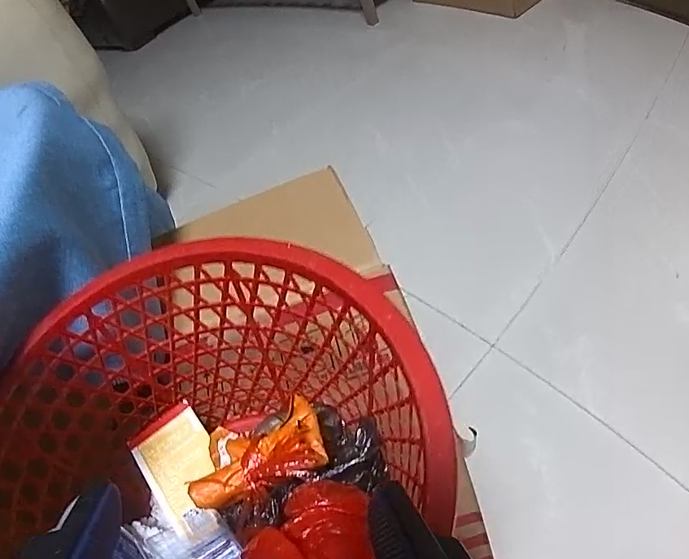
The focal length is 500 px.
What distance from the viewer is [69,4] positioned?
2.168m

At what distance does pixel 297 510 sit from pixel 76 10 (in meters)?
2.942

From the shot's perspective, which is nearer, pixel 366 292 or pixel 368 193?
pixel 366 292

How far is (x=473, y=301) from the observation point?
887mm

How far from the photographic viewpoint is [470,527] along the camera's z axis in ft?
0.866

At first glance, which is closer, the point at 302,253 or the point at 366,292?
the point at 366,292

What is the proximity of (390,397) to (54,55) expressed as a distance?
0.923 m

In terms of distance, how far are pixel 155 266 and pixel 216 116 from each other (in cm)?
142.9

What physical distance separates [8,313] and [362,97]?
1323 mm

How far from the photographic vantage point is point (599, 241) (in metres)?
0.908

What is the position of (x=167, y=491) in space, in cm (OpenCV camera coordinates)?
(-9.8, 12.0, 25.3)

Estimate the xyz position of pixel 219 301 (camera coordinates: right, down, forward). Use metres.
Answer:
(-0.067, 0.011, 0.264)

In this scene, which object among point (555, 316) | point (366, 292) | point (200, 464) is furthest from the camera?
point (555, 316)

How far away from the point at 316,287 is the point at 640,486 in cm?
67.5

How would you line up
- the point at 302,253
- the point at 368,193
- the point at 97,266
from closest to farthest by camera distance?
the point at 302,253 < the point at 97,266 < the point at 368,193

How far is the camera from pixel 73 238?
0.281m

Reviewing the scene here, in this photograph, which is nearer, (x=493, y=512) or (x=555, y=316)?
(x=493, y=512)

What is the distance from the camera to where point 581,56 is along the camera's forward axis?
1.327m

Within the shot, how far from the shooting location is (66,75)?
0.808 meters

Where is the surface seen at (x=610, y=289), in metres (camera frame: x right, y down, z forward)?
(0.497, 0.001, 0.837)

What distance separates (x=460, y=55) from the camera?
1.440m

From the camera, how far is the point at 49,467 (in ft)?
0.778

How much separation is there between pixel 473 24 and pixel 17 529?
1824 mm
